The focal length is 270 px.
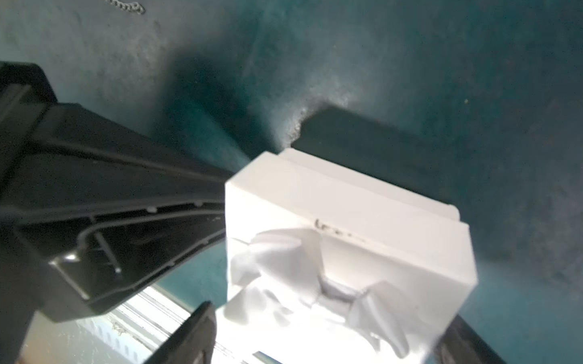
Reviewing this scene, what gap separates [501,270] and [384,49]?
0.301 feet

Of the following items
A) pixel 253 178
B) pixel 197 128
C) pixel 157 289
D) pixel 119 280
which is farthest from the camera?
pixel 157 289

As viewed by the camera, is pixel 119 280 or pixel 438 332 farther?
pixel 119 280

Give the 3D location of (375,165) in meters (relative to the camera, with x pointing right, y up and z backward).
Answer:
(0.034, 0.006, -0.106)

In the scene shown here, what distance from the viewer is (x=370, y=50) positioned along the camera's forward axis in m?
0.090

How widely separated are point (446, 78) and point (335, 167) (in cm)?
4.9

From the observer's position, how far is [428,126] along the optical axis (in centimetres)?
9.2

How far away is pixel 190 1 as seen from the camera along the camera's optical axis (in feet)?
0.369

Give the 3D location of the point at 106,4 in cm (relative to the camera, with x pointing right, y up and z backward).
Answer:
(-8.7, 7.9, -13.2)

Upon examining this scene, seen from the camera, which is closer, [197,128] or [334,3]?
[334,3]

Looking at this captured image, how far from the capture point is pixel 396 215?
0.085 meters

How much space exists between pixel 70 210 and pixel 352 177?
9.0 cm

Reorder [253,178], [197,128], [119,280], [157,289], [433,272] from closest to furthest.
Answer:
[433,272] < [253,178] < [119,280] < [197,128] < [157,289]

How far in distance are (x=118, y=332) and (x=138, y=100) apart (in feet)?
0.773

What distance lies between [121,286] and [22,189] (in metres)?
0.048

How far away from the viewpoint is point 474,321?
0.380ft

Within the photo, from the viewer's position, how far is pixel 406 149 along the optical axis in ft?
0.323

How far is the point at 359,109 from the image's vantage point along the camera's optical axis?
100mm

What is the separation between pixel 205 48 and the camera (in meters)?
0.118

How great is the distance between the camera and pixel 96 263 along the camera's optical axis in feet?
0.347

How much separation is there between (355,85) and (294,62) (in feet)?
0.084

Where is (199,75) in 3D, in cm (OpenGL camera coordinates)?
(-4.1, 4.6, -12.6)

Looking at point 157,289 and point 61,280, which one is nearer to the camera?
point 61,280
